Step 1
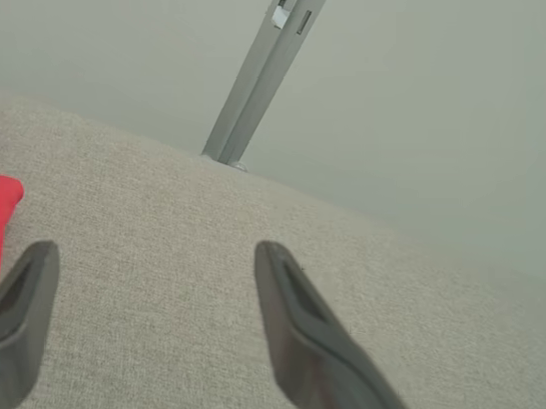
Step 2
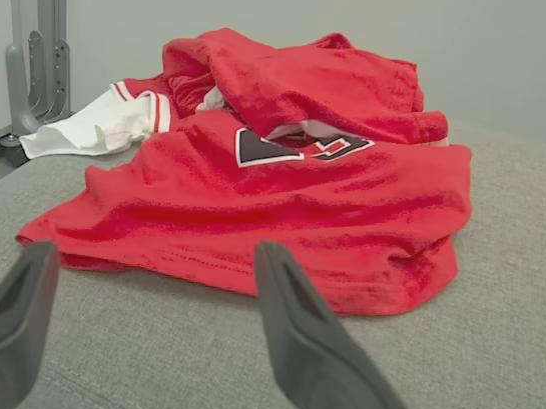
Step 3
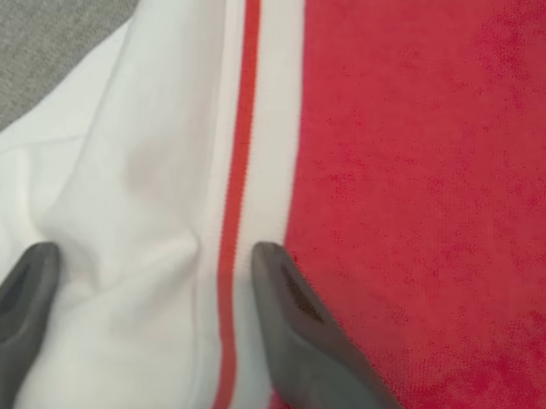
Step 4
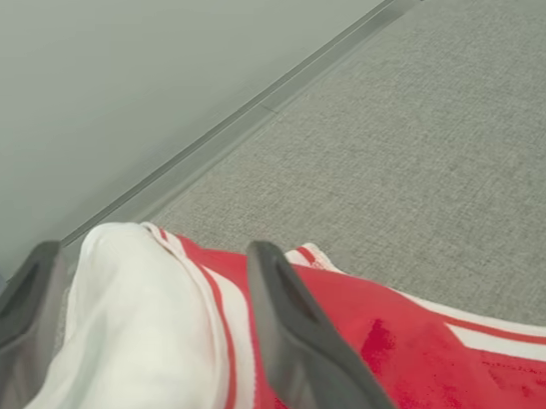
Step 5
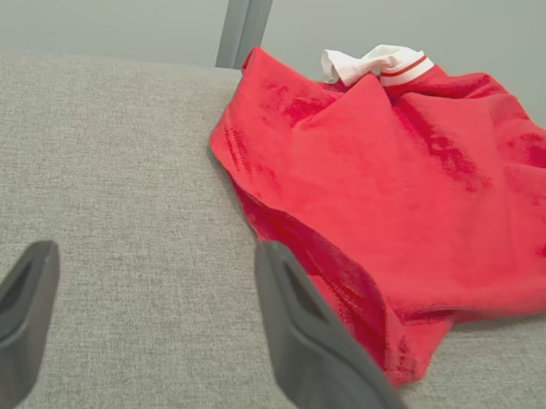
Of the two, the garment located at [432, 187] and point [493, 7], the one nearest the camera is the garment located at [432, 187].
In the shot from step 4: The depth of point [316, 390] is 8 centimetres.
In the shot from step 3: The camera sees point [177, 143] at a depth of 10 centimetres.
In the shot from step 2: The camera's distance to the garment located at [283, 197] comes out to 30 centimetres.
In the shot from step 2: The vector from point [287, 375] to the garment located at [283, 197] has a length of 21 centimetres.
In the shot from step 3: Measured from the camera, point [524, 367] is 10 centimetres away.
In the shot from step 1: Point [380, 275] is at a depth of 43 centimetres.
